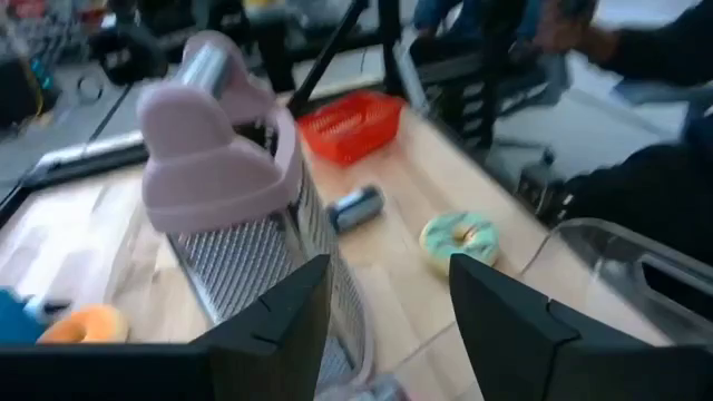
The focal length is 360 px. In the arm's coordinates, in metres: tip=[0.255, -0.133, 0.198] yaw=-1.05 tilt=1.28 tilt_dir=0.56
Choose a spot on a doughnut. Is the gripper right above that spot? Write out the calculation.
Doughnut: pixel (459, 233)
Going straight down, the gripper lands: below the picture
Offset right in the picture ≈ 0.071 m
Offset up in the picture ≈ 0.208 m
Picture right, in the arm's axes = (cos(yaw), sin(yaw)) = (cos(-1.05), sin(-1.05)) = (0.498, -0.867)
Picture up, in the arm's axes = (-sin(yaw), cos(yaw)) = (0.867, 0.498)
Move = offset right × picture right + offset up × picture up = 0.071 × (0.498, -0.867) + 0.208 × (0.867, 0.498) = (0.216, 0.042) m
Goal = tip + move = (0.255, -0.133) + (0.216, 0.042) = (0.471, -0.091) m
Length of the move = √(0.216² + 0.042²) = 0.220 m
Lined up (within 0.02 m)? 0.220 ≥ 0.02, so no
